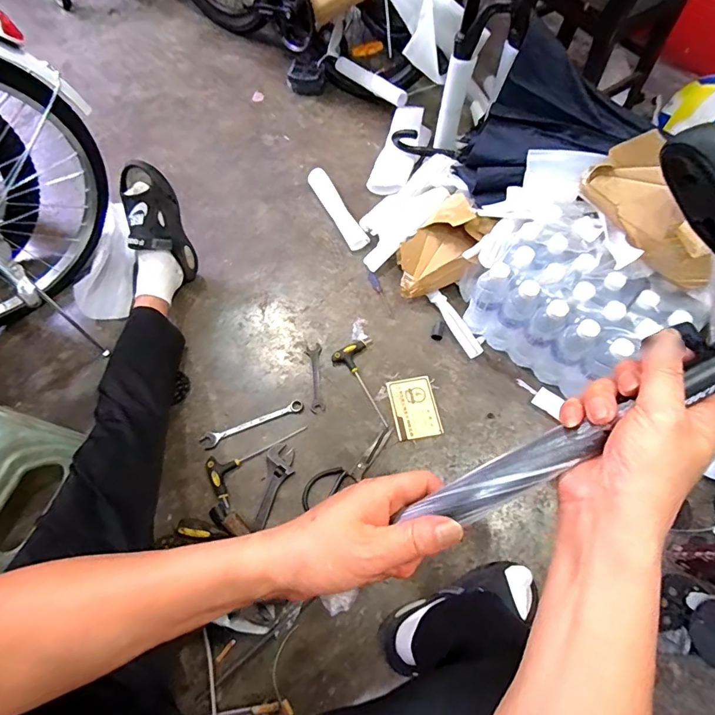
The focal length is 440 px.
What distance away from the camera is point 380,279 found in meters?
1.055

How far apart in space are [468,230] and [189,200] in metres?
0.724

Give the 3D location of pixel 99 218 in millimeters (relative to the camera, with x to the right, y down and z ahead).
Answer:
(-576, -311, 976)

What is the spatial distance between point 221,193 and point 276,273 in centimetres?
30.8

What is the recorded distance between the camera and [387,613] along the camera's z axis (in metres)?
0.759

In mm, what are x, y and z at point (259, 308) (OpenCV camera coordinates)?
(-229, -114, 1023)

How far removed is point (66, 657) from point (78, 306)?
900 mm

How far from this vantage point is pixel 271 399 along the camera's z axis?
3.036 feet

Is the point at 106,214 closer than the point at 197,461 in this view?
No

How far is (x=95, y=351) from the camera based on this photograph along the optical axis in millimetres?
981

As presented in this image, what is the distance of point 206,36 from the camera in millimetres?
1491

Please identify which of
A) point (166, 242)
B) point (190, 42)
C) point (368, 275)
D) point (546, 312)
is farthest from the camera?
point (190, 42)

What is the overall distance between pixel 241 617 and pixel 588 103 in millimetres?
1168

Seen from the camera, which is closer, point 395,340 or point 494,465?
point 494,465

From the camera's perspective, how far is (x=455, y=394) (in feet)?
3.080

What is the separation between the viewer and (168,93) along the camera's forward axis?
135.1 cm

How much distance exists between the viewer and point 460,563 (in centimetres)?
79.5

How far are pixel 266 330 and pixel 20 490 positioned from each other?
558 millimetres

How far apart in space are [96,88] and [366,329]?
1.190 meters

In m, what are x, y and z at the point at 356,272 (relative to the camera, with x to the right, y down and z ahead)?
(-0.002, -0.207, 1.065)

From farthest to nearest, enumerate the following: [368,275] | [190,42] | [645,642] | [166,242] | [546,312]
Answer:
[190,42] → [368,275] → [166,242] → [546,312] → [645,642]

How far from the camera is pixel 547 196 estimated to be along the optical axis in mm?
889

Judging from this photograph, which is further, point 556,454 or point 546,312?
point 546,312
